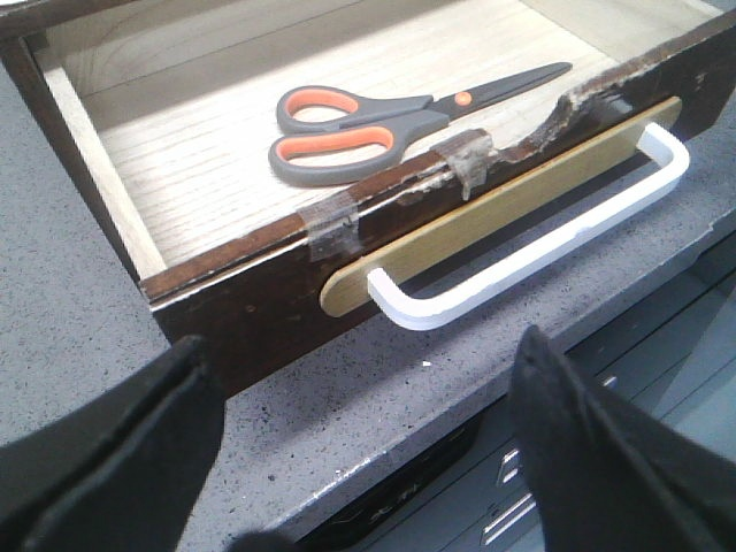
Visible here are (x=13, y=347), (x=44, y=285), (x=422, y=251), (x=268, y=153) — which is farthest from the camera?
(x=44, y=285)

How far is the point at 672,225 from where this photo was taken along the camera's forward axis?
0.41 m

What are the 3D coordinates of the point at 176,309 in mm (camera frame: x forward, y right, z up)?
(177, -60, -19)

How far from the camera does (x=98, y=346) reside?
0.38 metres

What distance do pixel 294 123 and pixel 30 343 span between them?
0.800 feet

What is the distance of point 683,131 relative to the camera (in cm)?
29.8

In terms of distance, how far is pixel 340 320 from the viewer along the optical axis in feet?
0.78

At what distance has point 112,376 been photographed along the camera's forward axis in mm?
367

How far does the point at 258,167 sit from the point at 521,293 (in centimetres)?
19.6

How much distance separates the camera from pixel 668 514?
0.07 metres

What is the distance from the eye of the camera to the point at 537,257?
0.22m

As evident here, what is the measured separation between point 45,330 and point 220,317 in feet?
0.88

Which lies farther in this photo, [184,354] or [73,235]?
[73,235]

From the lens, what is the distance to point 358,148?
0.31 meters

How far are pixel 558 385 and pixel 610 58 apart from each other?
32.7 cm

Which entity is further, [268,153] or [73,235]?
[73,235]

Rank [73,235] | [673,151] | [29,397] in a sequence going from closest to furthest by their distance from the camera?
[673,151] → [29,397] → [73,235]

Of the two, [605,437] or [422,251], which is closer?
[605,437]

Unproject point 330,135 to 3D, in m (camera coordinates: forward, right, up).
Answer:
(0.308, -0.021, 0.063)

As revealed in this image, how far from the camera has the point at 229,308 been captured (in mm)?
192

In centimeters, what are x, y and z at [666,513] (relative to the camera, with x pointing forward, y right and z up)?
(6.8, 3.5, -3.1)

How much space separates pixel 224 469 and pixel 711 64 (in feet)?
1.06
